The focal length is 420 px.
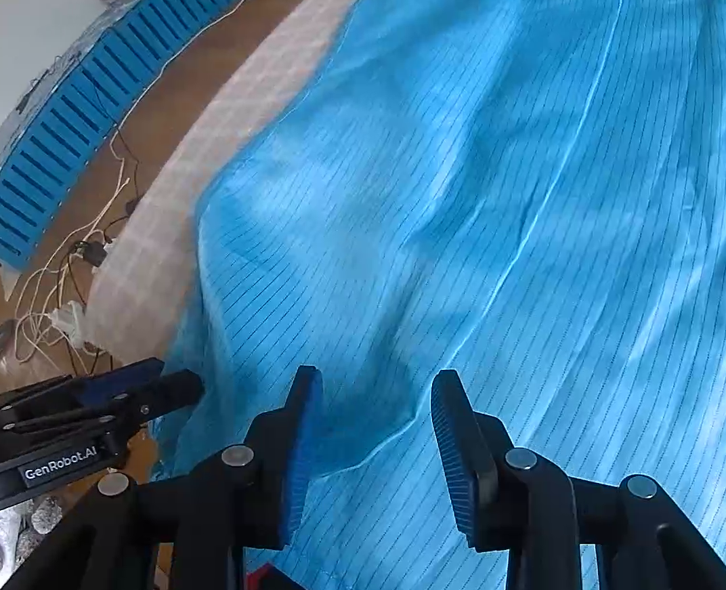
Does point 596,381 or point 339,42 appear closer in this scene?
point 596,381

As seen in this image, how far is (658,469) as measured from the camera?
0.094 m

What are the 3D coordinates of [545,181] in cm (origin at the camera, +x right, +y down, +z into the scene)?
(7.7, -4.7, 15.9)

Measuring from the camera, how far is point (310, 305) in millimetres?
190

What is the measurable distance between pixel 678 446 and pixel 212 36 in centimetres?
163.7

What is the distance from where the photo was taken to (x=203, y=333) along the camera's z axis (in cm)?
21.3

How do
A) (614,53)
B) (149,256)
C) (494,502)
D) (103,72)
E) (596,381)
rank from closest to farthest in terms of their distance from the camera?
(494,502) → (596,381) → (614,53) → (149,256) → (103,72)

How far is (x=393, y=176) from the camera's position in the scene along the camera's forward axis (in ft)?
0.645

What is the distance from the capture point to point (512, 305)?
0.475ft

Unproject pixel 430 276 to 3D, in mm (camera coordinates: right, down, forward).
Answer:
(27, -8, 166)

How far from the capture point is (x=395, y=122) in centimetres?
21.2

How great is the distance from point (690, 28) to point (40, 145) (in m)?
1.563

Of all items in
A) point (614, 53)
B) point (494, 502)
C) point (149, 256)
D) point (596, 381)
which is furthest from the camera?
point (149, 256)

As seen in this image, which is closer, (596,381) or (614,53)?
(596,381)

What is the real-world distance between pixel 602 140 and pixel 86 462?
265 millimetres

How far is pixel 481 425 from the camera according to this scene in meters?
0.092

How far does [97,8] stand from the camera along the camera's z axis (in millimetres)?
1462

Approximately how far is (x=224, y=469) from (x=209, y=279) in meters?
0.151

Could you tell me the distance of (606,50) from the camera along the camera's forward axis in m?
0.167

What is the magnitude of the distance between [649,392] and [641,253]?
0.051 meters

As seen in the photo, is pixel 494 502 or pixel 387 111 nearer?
pixel 494 502

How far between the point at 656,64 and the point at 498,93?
0.298 feet

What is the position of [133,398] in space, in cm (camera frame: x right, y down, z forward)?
(-10.8, 5.0, 17.0)
